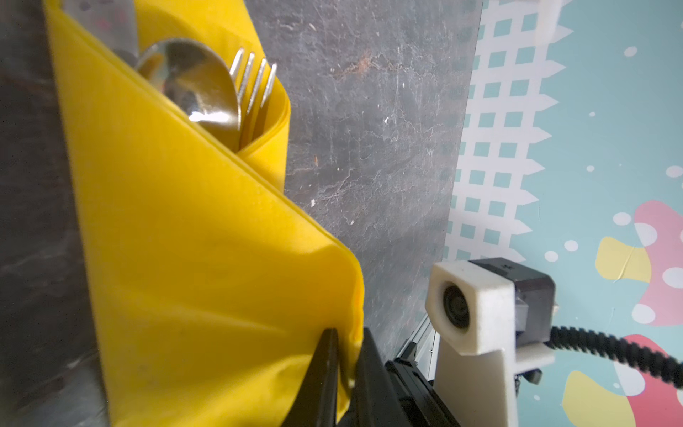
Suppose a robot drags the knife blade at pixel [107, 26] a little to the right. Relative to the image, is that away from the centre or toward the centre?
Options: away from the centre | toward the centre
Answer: toward the centre
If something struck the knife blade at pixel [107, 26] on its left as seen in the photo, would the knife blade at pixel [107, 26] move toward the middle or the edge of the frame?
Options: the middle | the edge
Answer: the middle
